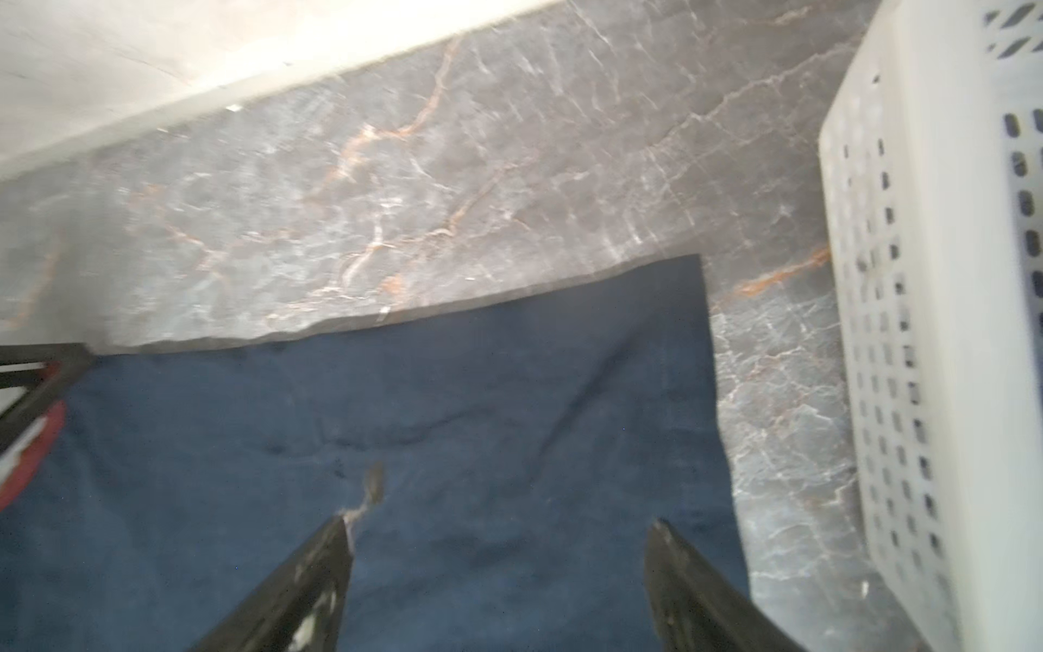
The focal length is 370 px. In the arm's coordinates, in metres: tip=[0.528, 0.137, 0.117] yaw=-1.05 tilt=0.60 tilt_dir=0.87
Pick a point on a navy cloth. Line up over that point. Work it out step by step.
Navy cloth: pixel (534, 413)
Spot straight below the gripper: (543, 445)
Offset right in the image ≈ -0.004 m
Offset up in the image ≈ 0.015 m
Image right, in the arm's axes = (cos(yaw), sin(yaw)) = (cos(-1.05), sin(-1.05)) = (0.498, -0.867)
Image up, in the arm's axes = (-sin(yaw), cos(yaw)) = (0.867, 0.498)
Move = offset right × image right + offset up × image up = -0.004 × (0.498, -0.867) + 0.015 × (0.867, 0.498) = (0.011, 0.011) m
New position = tip + move = (0.528, 0.137) + (0.011, 0.011) = (0.539, 0.148) m
Length of the move = √(0.011² + 0.011²) = 0.016 m
Lined up already (within 0.02 m)? 0.016 < 0.02, so yes
